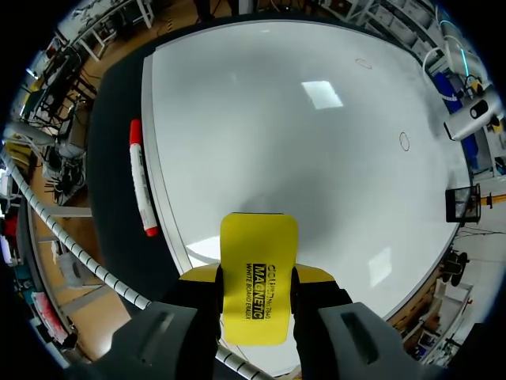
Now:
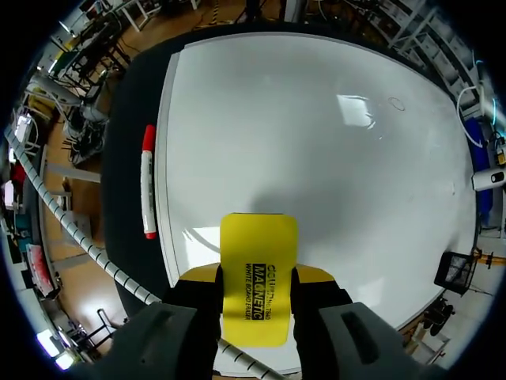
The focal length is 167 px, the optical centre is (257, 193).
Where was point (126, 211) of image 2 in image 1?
[121, 214]
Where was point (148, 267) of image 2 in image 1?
[155, 271]
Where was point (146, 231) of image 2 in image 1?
[146, 227]
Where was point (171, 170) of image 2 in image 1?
[164, 154]
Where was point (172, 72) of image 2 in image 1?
[148, 71]
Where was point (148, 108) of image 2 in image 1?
[129, 107]
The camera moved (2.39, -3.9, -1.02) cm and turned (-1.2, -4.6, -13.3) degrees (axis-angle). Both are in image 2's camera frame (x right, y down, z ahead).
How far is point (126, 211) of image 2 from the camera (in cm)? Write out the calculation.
In image 1: (121, 214)
Lens distortion: too large to triangulate
Depth ~ 17.2 cm
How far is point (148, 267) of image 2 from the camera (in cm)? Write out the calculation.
In image 1: (155, 271)
Lens distortion: too large to triangulate
Depth ~ 16.7 cm
